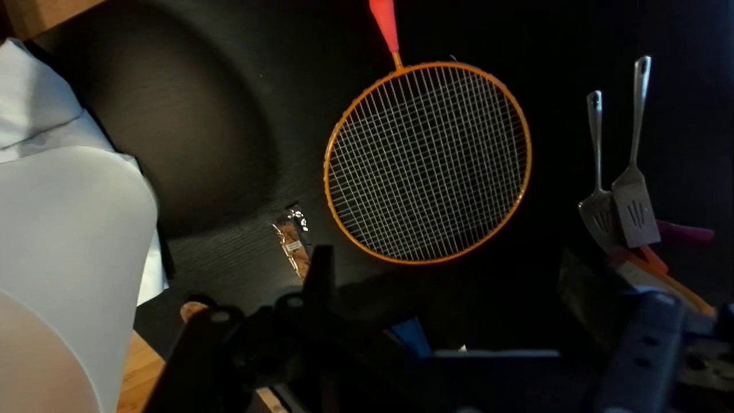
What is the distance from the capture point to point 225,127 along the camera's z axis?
52.2 centimetres

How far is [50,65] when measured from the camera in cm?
46.0

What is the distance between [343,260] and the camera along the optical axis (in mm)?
630

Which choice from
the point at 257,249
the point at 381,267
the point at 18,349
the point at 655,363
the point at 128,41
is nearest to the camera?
the point at 655,363

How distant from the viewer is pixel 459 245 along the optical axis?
0.650 metres

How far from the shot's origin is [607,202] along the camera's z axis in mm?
664

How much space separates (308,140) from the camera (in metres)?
0.547

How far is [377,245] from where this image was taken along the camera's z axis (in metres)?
0.624

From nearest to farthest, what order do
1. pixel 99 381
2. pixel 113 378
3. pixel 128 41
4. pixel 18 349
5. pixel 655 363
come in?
pixel 655 363 < pixel 99 381 < pixel 113 378 < pixel 18 349 < pixel 128 41

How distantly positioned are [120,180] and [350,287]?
0.344 m

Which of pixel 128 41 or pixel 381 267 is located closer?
pixel 128 41

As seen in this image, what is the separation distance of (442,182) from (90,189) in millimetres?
419

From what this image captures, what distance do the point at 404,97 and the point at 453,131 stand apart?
8.5 cm

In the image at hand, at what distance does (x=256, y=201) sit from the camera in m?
0.569

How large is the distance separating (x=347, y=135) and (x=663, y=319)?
0.468 meters

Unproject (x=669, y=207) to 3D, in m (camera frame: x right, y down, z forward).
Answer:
(0.492, -0.003, 0.692)

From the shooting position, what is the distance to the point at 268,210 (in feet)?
1.891

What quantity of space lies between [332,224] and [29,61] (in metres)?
0.384

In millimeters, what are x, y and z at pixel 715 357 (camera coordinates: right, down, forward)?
(91, 39, 110)

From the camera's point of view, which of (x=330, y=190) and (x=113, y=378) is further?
(x=330, y=190)

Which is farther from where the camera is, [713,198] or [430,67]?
[713,198]

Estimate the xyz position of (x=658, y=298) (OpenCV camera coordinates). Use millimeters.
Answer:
(79, 25, 116)

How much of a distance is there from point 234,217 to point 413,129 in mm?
269
